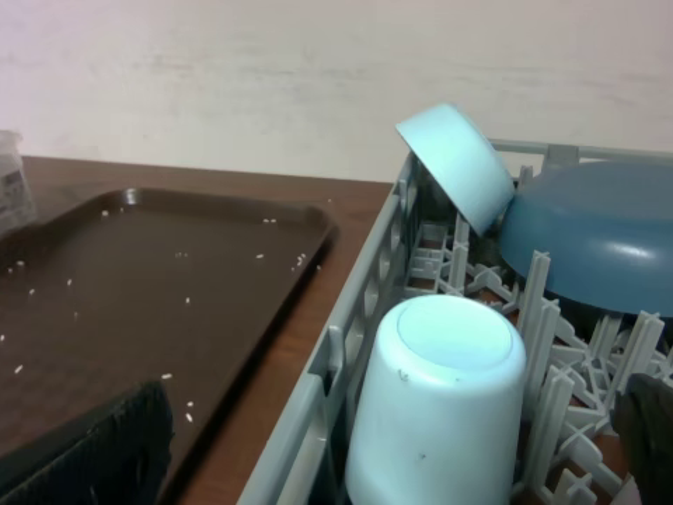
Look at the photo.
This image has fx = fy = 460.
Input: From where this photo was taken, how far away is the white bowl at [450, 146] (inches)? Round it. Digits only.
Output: 13
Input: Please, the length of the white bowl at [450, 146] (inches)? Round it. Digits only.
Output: 4
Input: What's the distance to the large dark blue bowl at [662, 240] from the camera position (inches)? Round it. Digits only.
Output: 11
